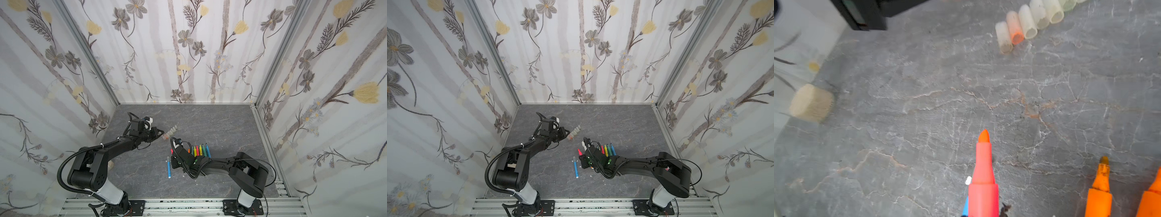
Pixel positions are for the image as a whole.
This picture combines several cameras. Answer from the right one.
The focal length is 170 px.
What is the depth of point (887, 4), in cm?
11.6
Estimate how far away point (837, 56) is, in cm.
38.2
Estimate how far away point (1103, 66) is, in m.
0.16
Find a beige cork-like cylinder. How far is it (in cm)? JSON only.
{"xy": [810, 105], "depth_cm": 30.0}
